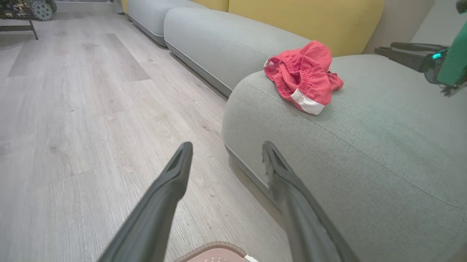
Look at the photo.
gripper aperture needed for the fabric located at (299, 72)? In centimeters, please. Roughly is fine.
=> Approx. 12 centimeters
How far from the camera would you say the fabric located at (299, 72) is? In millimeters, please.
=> Approx. 413 millimeters
